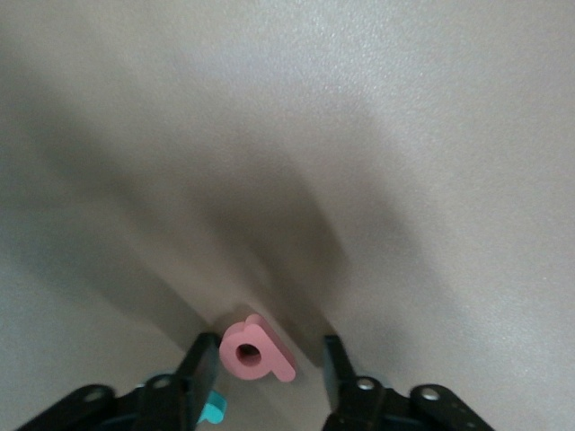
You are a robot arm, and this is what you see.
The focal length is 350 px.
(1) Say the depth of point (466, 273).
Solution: 13.9 centimetres
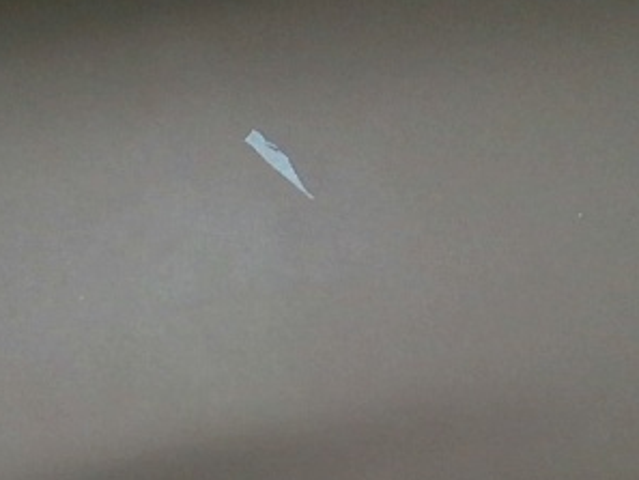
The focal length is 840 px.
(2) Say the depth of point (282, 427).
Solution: 49.4 centimetres
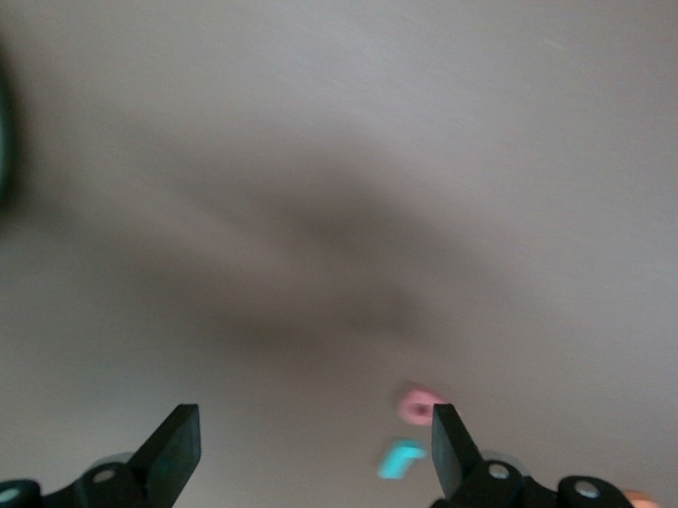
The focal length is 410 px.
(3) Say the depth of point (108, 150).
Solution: 23.0 centimetres
